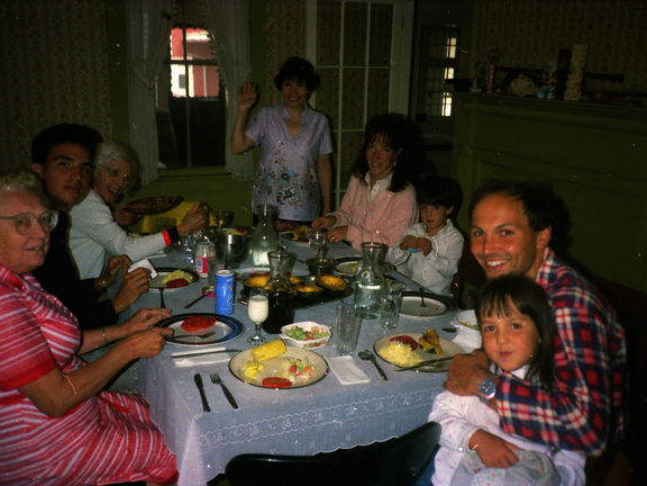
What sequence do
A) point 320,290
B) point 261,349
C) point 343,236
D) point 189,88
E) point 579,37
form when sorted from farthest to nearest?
point 189,88, point 579,37, point 343,236, point 320,290, point 261,349

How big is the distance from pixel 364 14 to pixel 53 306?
4230 millimetres

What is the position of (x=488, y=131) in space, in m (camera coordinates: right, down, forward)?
(1.30, -0.88, 4.55)

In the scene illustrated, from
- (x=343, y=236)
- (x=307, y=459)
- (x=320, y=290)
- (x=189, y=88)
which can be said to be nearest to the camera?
(x=307, y=459)

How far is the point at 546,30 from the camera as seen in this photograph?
4468 millimetres

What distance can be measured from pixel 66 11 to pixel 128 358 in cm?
367

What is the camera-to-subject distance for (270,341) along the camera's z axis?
72.7 inches

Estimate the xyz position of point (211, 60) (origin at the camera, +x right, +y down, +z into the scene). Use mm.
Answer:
(-950, -1551, 4891)

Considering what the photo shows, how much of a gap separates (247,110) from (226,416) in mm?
2923

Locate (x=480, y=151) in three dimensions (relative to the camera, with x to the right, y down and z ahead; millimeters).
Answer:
(1260, -736, 4638)

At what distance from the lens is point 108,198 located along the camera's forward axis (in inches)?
112

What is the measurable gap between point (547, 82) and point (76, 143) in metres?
3.10

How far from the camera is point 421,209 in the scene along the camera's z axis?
9.43 ft

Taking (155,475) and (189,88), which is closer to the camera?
(155,475)

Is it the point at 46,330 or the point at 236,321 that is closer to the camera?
the point at 46,330

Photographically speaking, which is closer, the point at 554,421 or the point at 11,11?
the point at 554,421

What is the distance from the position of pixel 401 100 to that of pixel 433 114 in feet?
34.4

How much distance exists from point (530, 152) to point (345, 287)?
251 cm

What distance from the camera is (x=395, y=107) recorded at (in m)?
5.39

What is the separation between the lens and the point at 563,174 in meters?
3.95

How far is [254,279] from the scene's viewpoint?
2.33 metres

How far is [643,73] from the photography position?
382cm

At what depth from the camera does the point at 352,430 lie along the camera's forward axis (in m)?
1.60
